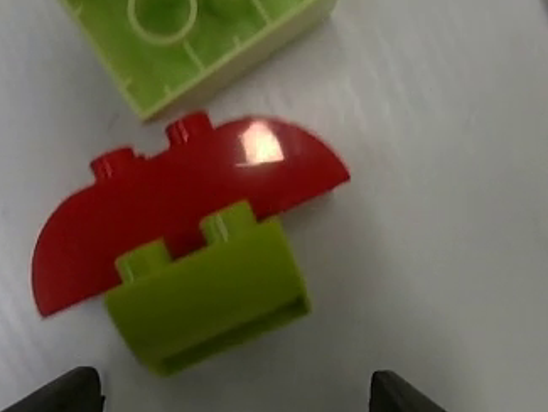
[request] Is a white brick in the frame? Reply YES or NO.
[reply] NO
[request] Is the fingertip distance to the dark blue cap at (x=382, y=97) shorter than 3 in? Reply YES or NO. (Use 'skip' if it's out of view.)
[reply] skip
[request] How far sideways must you move the gripper to be aligned with the red curved brick at (x=184, y=222) in inches? (Use 'skip' if it's out of view.)
[reply] The arm's lateral step to align the jaws with the red curved brick at (x=184, y=222) is 0.3 in left.
[request] What's the fingertip-to-target distance if the target is the lime green brick at (x=201, y=0) in inches? (Use 'skip' if it's out of view.)
[reply] Distance from the claw tips to the lime green brick at (x=201, y=0) is estimated at 3.1 in.
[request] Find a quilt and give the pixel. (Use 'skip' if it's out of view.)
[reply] skip
